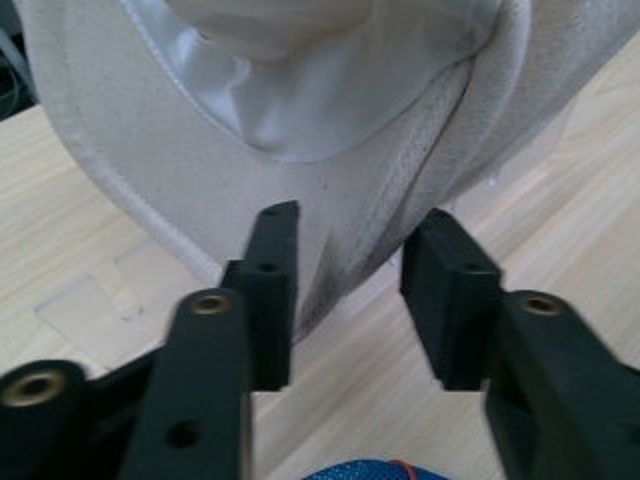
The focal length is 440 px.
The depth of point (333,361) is 222 mm.
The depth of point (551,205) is 270 mm.
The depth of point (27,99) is 1483 mm.
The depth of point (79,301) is 188 mm.
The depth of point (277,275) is 78 mm.
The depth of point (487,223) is 266 mm.
